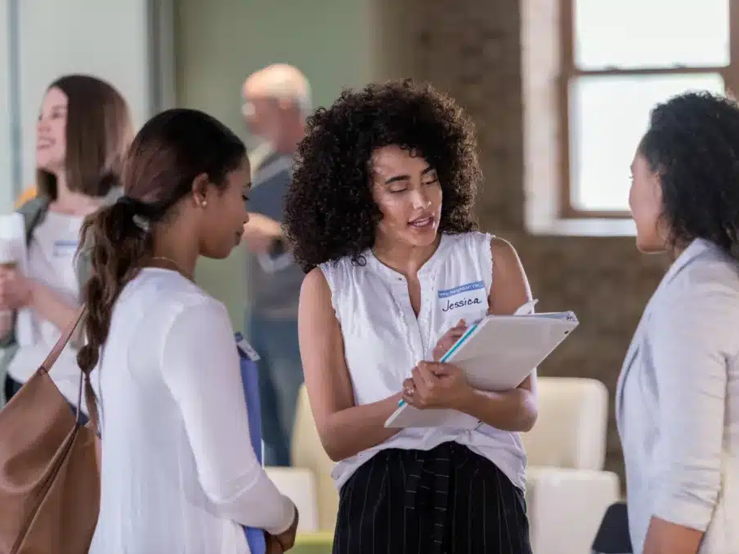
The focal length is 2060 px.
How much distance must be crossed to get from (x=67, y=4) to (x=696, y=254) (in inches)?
292

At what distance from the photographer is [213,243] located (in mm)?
3518

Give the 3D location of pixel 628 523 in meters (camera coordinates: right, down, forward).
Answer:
(0.46, 0.43, 3.63)

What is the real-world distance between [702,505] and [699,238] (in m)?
0.48

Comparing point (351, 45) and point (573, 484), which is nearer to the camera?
point (573, 484)

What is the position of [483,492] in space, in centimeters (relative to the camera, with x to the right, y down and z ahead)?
(20, 37, 357)

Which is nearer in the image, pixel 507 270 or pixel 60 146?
pixel 507 270

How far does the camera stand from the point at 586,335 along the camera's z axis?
10.8 meters

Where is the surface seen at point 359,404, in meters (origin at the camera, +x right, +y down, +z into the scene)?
(-0.02, 0.23, 3.76)

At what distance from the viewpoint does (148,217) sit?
3.42m

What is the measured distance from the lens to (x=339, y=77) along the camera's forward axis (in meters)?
10.7

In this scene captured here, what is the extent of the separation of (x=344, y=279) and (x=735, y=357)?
961 mm

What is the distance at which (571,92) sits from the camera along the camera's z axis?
11.6 meters

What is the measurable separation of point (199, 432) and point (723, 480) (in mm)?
802

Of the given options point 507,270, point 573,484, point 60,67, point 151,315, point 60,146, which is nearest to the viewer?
point 151,315

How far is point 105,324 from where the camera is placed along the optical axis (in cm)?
329

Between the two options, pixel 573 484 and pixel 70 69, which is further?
pixel 70 69

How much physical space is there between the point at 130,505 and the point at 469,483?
0.65 m

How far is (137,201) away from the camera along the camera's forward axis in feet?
11.2

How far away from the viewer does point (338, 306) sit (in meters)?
3.79

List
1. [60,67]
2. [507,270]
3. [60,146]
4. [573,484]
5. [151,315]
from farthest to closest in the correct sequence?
1. [60,67]
2. [573,484]
3. [60,146]
4. [507,270]
5. [151,315]

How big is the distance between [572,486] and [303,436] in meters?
0.98

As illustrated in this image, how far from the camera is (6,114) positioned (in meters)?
9.88
